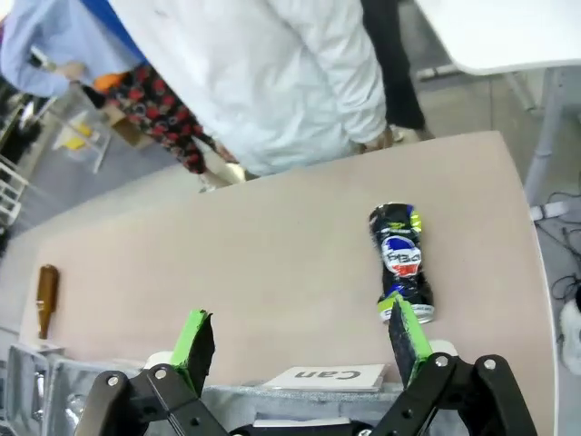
i need the depth for the surface at x=530, y=308
Measure in cm. No need to be exact. Write numbers in words.
twenty-eight centimetres
The surface at x=530, y=308 to the black can at x=402, y=263, how far? Measure in cm. No need to be exact. Write numbers in words.
sixteen centimetres
Report the depth value at the black can at x=402, y=263. Measure in cm. No need to be exact. Write numbers in words.
thirty-three centimetres
Distance of the surface at x=235, y=141 from the lens? Measure in cm. No need to be exact. Write numbers in words.
fifty-two centimetres
